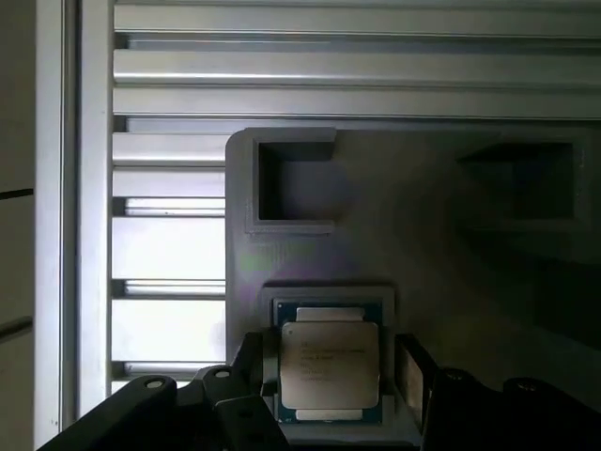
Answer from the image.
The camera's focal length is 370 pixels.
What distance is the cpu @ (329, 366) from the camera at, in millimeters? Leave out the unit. 157
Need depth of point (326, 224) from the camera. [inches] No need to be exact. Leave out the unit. 5
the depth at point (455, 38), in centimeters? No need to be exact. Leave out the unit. 18
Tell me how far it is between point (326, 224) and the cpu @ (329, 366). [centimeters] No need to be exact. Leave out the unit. 6
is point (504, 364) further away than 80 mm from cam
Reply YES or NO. YES
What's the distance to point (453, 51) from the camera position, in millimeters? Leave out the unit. 179
